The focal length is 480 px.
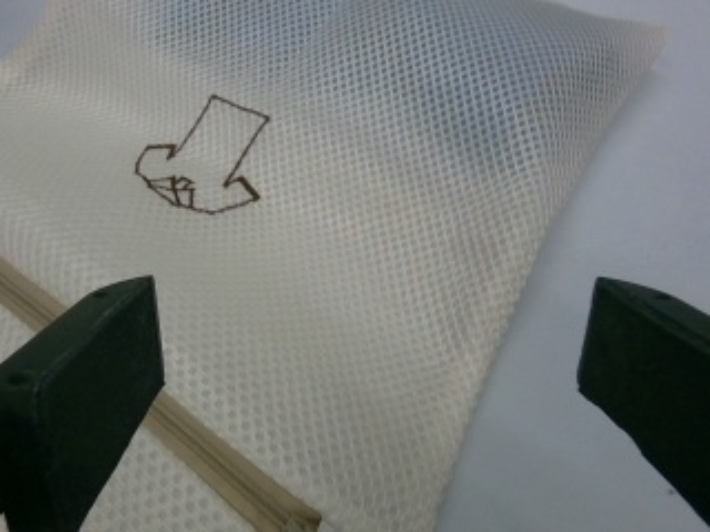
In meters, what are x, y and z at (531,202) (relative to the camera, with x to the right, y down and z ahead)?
(0.070, -0.025, 0.197)

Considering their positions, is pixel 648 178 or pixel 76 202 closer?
pixel 76 202

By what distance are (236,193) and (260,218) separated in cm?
1.8

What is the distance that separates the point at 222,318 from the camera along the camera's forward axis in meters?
0.175

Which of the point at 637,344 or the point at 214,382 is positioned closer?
the point at 637,344

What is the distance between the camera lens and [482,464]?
0.161 m

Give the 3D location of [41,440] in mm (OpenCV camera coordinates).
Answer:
(-40, 22, 59)

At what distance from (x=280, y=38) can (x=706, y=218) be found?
215 millimetres

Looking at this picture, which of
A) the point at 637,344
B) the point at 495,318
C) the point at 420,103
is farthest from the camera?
the point at 420,103

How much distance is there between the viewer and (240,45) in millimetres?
237

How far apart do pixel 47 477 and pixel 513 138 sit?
197 mm

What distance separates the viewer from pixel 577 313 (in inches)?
7.64

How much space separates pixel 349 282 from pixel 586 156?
4.97 inches

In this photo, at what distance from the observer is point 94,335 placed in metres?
0.071

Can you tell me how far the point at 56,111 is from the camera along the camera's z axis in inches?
9.15

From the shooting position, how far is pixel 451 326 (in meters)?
0.183

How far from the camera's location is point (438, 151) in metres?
0.213

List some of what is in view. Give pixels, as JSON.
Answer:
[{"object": "mesh bag", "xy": [336, 222]}]
